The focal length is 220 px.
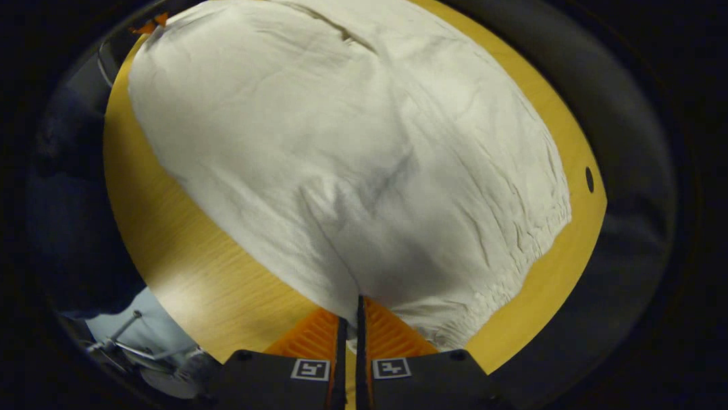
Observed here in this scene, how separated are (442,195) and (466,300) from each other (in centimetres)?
10.5

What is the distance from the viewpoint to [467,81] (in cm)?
16.7

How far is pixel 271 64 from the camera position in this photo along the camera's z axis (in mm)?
146

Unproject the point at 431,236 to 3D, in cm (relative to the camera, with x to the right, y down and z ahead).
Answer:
(5.0, 2.6, 15.3)

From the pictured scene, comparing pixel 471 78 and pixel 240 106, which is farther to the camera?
pixel 471 78

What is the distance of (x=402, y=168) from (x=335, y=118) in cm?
6.4

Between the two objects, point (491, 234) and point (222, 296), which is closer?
point (222, 296)

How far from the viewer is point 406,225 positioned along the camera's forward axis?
0.501 feet

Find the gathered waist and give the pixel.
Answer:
(531, 238)

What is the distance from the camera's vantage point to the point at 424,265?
0.495 ft

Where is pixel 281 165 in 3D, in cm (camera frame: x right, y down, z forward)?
(-5.7, -3.2, 14.3)

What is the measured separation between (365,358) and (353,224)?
0.097 meters

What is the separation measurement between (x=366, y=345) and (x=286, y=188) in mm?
121

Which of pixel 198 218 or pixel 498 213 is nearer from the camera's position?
pixel 198 218

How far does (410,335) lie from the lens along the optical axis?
0.092 m

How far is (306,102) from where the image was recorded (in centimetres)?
14.5

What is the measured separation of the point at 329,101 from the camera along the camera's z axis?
0.480 ft

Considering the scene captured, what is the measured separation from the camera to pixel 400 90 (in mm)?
155
